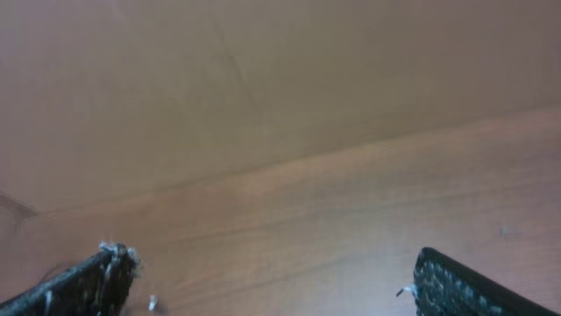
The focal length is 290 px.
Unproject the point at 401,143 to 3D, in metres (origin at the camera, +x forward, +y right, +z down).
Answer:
(0.621, 0.271, -0.029)

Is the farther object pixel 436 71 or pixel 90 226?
pixel 90 226

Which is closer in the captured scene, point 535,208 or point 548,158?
point 535,208

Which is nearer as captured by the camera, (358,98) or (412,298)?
(412,298)

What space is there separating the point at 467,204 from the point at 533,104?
0.280 meters

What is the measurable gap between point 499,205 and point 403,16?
1.164 feet

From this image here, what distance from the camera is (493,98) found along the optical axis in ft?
1.873

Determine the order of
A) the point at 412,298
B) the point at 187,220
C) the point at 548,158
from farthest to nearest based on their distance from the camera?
the point at 187,220 → the point at 548,158 → the point at 412,298

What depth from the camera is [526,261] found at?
41.9cm

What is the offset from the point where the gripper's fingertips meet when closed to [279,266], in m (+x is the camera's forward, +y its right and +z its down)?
(0.446, 0.002, 0.174)

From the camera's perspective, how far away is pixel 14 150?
2.247ft

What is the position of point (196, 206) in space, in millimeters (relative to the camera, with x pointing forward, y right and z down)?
(705, -201, 124)

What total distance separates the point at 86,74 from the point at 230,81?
0.879 feet

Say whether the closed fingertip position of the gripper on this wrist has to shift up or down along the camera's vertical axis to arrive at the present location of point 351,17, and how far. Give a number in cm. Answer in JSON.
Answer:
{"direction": "up", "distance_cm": 25.7}

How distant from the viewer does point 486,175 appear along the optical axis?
51.6 centimetres

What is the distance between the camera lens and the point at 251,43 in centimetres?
48.6

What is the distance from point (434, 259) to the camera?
84 millimetres

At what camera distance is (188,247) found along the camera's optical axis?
0.637 metres

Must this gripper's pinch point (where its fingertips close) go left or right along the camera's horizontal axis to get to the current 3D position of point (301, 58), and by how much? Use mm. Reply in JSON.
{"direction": "right", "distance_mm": 41}

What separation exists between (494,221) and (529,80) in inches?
11.44

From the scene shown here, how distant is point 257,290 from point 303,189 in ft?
0.748

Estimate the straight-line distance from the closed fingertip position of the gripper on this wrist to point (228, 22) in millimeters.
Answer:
450

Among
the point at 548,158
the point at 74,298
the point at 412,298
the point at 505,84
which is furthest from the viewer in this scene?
the point at 505,84

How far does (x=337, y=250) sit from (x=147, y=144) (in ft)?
1.590

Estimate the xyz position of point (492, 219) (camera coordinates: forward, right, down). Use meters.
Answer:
(0.469, 0.357, 0.104)

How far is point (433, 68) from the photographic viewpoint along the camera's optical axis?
1.712 feet

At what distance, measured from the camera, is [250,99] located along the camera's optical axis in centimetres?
57.7
